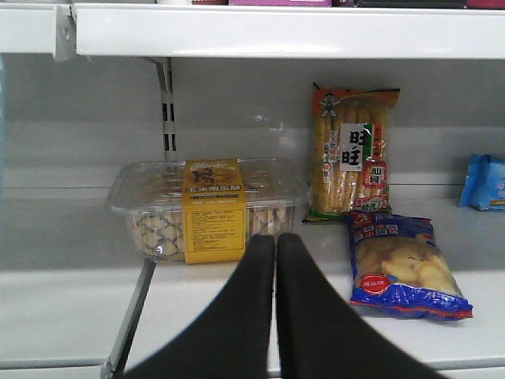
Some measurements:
**Give me the side offset to the blue snack bag near column 404, row 263, measured from the fingertips. (in cm)**
14.7 centimetres right.

**Can you tell how far the blue snack bag near column 404, row 263 is from the camera (cm)?**
Around 47.5 centimetres.

